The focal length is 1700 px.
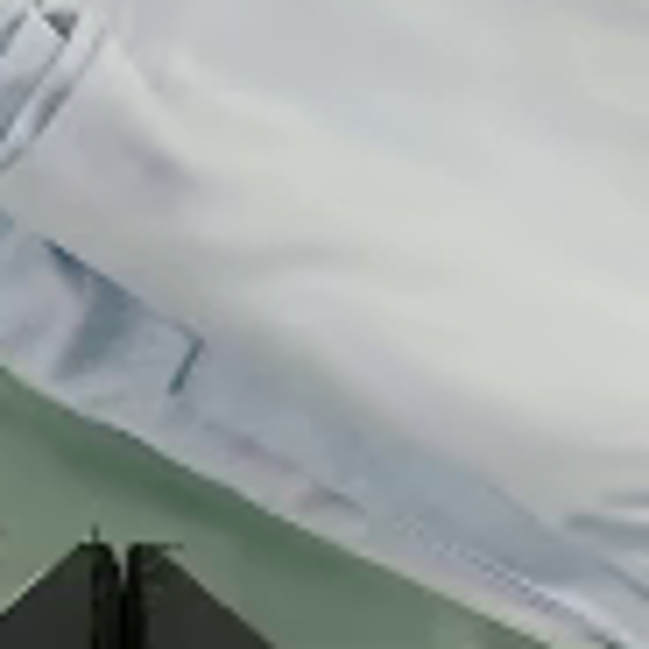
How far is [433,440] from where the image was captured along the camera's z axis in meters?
0.391

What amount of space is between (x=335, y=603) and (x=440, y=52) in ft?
0.431

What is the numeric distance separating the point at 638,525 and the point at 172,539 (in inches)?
4.61

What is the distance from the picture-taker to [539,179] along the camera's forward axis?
41.7 cm

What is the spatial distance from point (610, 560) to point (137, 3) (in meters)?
0.178

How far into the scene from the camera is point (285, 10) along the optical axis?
0.385 m

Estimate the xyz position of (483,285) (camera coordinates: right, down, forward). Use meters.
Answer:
(0.036, -0.009, 0.397)

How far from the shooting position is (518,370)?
39.5 centimetres

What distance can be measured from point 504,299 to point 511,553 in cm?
6.6

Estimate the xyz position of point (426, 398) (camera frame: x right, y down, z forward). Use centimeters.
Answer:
(2.3, 1.7, 38.4)

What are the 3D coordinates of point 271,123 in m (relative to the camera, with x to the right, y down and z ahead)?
(-0.012, -0.045, 0.377)

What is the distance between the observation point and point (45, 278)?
0.358 m

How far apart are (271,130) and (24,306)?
2.68 inches

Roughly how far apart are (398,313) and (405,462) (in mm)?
44

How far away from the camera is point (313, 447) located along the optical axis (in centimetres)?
39.3

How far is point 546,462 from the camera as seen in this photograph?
0.400m

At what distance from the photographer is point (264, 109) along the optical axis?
37.7 centimetres

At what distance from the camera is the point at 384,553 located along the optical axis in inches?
15.84
